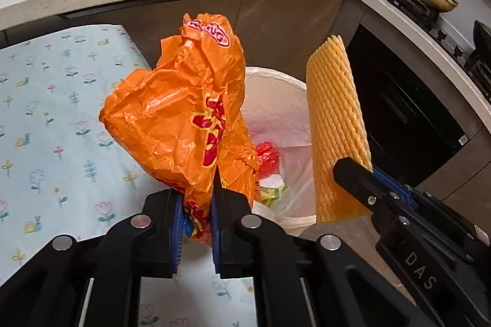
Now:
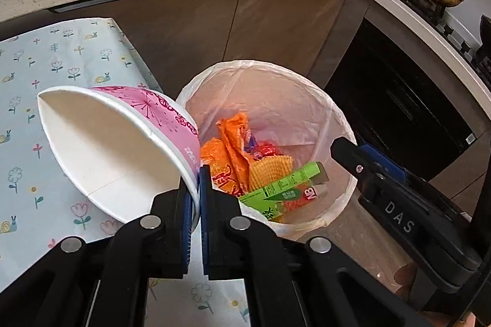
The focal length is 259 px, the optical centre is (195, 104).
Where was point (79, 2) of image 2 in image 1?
[89, 9]
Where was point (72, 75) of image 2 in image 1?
[88, 80]
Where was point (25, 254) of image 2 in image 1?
hidden
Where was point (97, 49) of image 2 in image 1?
[110, 56]
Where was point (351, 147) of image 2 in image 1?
moved
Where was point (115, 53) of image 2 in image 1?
[128, 59]
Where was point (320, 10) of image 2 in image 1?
[317, 16]
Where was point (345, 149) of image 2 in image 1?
moved
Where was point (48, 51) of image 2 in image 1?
[61, 56]
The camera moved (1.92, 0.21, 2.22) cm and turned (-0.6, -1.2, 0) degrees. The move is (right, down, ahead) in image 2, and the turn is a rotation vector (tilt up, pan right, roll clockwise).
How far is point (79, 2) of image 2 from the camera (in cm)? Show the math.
Same point in image 1: (89, 9)
Lens distortion: too large to triangulate
Depth ~ 37.2 cm
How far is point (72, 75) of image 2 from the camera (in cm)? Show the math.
Same point in image 1: (88, 80)
Lens distortion: too large to triangulate
Depth ~ 28.8 cm
